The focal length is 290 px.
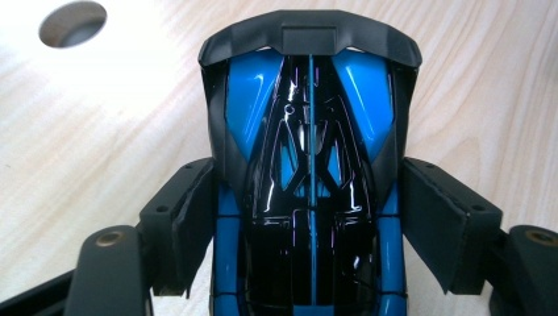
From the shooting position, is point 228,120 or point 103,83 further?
point 103,83

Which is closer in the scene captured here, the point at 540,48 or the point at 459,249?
the point at 459,249

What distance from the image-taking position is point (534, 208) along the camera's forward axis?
0.14 metres

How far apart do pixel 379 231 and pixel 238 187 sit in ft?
0.14

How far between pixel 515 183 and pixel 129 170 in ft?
0.67

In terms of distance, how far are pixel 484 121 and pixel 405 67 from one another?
0.363 ft

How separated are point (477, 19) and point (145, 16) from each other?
0.23 metres

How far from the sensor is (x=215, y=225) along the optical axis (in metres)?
0.09

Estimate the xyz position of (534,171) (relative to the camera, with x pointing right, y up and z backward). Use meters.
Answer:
(0.133, -0.007, -0.147)

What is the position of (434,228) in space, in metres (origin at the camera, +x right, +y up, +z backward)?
(0.040, -0.018, -0.073)

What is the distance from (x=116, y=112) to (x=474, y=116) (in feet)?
0.70

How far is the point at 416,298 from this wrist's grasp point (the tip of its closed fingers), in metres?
0.08

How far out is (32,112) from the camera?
0.18m

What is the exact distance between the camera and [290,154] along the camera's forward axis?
0.08m

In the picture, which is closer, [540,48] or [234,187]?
[234,187]

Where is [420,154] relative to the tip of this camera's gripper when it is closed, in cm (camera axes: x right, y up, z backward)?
(6.7, 0.9, -4.0)

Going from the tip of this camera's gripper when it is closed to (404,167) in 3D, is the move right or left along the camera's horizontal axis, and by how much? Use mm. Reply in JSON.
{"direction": "right", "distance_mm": 29}

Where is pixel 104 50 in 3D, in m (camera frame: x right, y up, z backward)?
(-0.122, 0.075, -0.198)

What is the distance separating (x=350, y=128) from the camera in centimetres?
8.1

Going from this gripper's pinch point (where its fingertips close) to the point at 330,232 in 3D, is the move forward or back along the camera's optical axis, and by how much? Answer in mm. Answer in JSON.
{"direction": "back", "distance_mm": 36}

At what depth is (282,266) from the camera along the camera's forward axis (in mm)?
78

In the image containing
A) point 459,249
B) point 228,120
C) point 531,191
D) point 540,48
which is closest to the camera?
point 459,249

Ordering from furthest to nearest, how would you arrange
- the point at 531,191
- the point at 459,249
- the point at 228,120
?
the point at 531,191, the point at 228,120, the point at 459,249

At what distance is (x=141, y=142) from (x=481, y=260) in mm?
165

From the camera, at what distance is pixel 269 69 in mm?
82

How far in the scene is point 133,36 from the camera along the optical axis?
0.662 feet

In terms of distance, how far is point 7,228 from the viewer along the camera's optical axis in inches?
5.85
